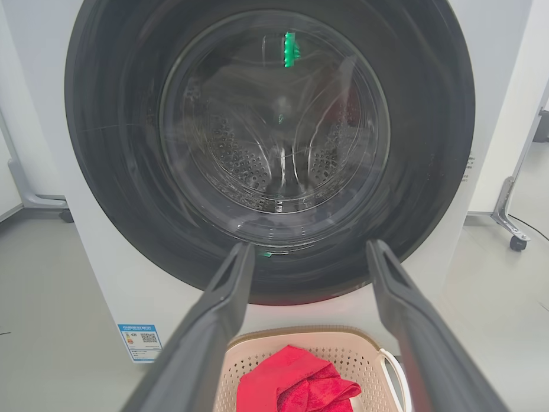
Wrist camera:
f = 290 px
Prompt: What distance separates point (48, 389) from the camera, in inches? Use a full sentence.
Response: The distance from the camera to point (48, 389) is 20.9 inches.

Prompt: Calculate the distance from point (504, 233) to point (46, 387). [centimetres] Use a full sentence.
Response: The vector from point (504, 233) to point (46, 387) has a length of 142.9 centimetres.

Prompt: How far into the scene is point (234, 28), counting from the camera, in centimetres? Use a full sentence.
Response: From the viewpoint of this photo, point (234, 28) is 32.5 centimetres away.

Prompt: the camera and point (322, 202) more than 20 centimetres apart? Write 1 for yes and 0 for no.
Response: 1

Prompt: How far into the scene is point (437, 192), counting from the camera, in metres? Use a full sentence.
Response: Measured from the camera, point (437, 192) is 0.341 metres away.

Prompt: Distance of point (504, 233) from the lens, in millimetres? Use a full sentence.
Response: The camera sees point (504, 233) at a depth of 1030 millimetres.

